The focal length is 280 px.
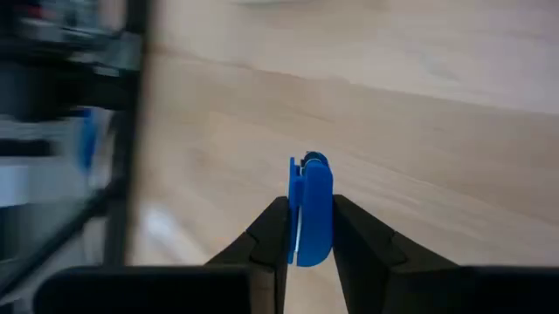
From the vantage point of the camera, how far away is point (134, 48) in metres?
0.377

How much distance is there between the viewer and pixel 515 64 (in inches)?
5.33

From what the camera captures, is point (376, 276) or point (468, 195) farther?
point (468, 195)

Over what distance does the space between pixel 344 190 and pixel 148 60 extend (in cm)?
33.7

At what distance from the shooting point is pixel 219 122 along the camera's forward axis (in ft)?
0.946

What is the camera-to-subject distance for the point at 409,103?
0.168 metres

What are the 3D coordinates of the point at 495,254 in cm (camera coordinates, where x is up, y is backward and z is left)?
(-4.9, -14.2, -10.9)

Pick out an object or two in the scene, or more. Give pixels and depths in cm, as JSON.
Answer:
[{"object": "blue staple remover", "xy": [310, 188], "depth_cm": 9.1}]

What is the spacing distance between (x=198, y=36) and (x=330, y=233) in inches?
11.43

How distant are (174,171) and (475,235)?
0.312 m

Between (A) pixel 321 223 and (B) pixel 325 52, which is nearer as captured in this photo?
(A) pixel 321 223

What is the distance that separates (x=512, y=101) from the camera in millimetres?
136

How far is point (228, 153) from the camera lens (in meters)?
0.280

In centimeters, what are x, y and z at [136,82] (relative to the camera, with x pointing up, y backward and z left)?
(10.6, -39.4, 20.2)

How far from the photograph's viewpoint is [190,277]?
3.4 cm

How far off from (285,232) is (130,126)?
1.297ft

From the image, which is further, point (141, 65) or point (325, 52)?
point (141, 65)

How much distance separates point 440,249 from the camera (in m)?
0.158
